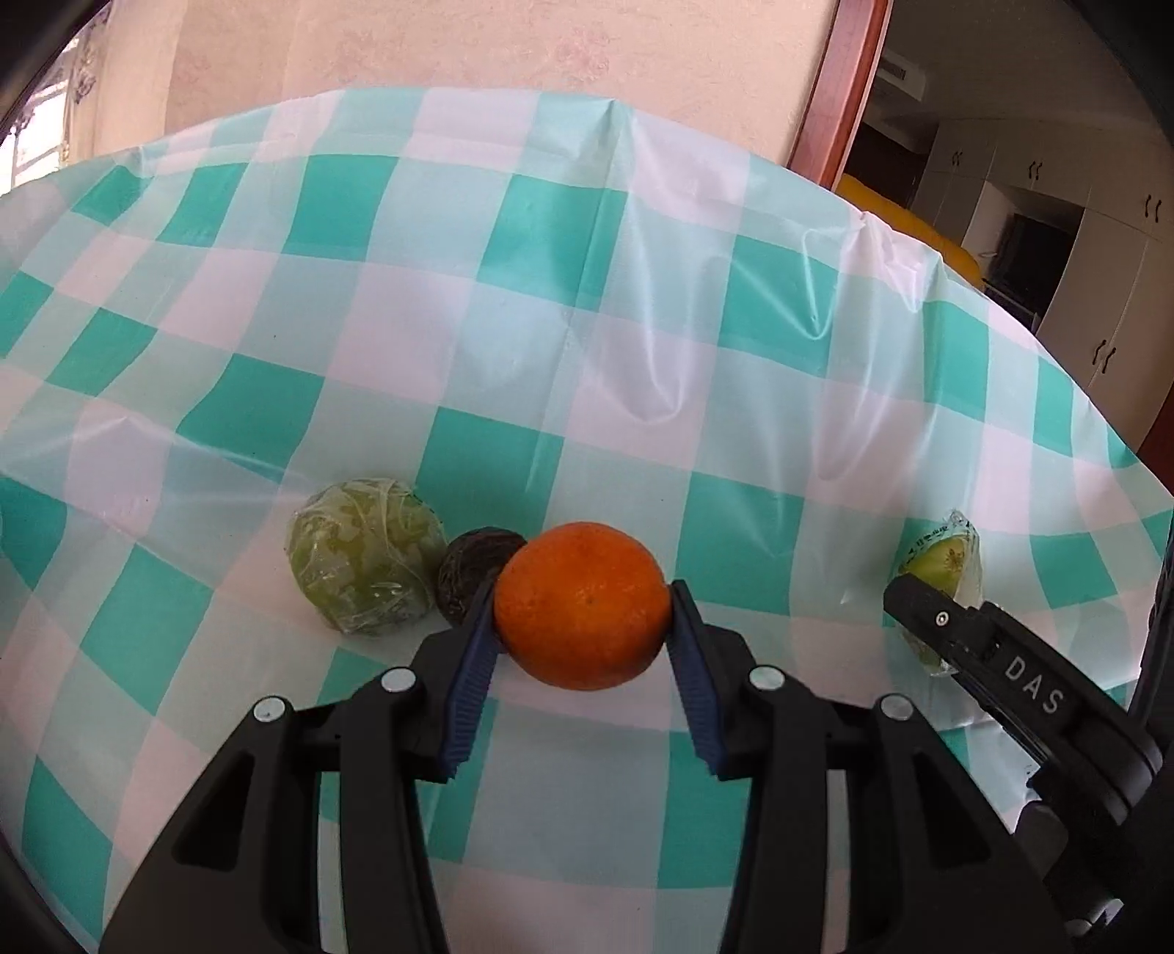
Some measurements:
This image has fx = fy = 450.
The span of the orange fruit near <580, 601> from edge to edge is 42mm.
